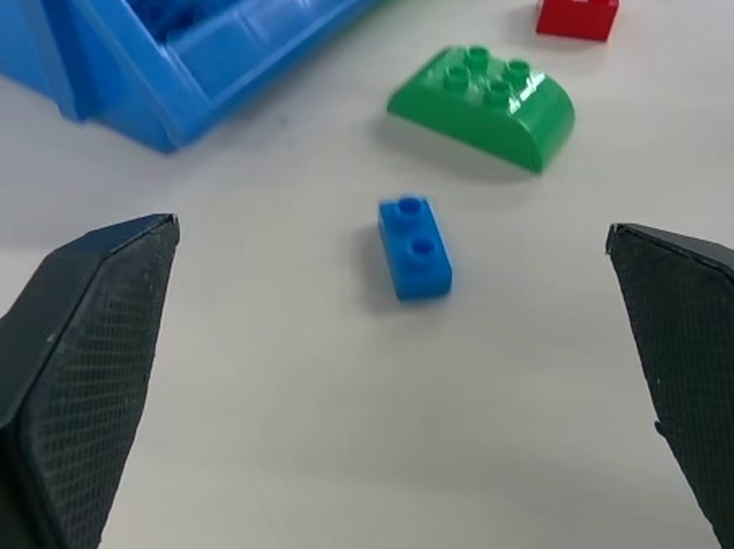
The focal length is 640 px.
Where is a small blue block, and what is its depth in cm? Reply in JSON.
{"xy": [418, 261], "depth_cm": 18.5}
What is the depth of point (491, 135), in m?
0.23
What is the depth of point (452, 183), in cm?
23.3
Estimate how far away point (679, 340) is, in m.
0.08
